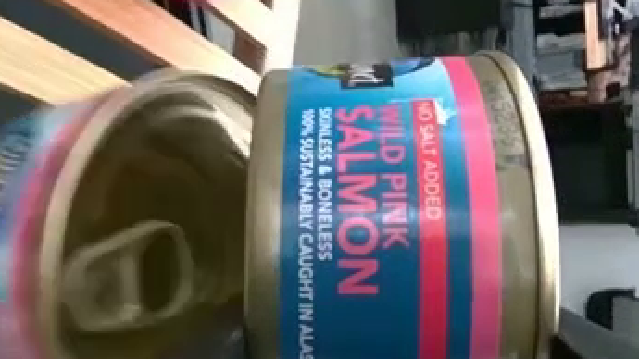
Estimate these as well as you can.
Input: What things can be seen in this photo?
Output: There are two metal cans, some wooden slats, and blurry dark furniture or shelving in the background.
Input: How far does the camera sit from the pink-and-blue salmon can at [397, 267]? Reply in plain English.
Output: It's about 0.085 m away.
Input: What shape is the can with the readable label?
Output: A short cylinder
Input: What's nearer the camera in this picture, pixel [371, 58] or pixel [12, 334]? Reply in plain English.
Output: The nearer one is pixel [12, 334].
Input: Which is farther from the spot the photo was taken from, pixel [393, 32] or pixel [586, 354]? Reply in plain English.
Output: The farther one is pixel [393, 32].
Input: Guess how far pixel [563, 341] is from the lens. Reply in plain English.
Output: It's roughly 0.081 m from the lens.
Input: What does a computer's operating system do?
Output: It manages the computer's hardware and lets other programs run on it.
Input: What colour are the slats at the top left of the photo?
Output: The slats are a light, orangey brown.
